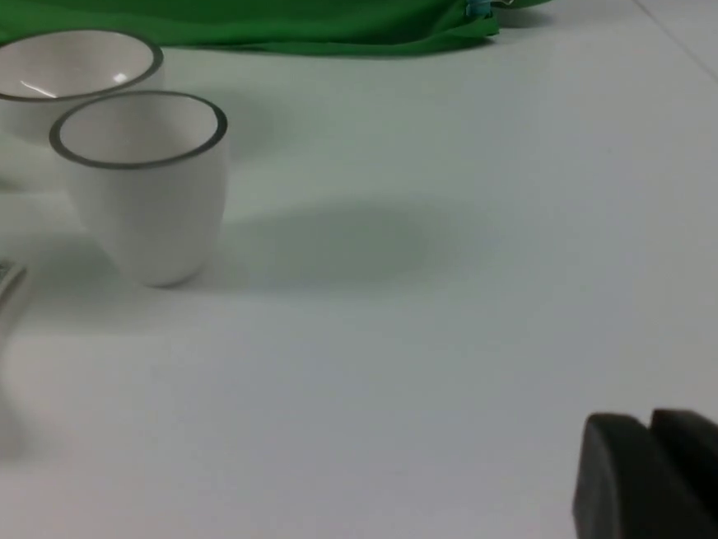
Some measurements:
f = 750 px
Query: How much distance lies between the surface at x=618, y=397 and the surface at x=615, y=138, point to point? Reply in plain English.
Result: Taking depth into account, the surface at x=618, y=397 and the surface at x=615, y=138 are 0.251 m apart.
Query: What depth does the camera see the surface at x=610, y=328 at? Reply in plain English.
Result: The distance between the camera and the surface at x=610, y=328 comes out to 0.355 m.
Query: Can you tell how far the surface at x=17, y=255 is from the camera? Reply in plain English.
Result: The surface at x=17, y=255 has a depth from the camera of 0.397 m.
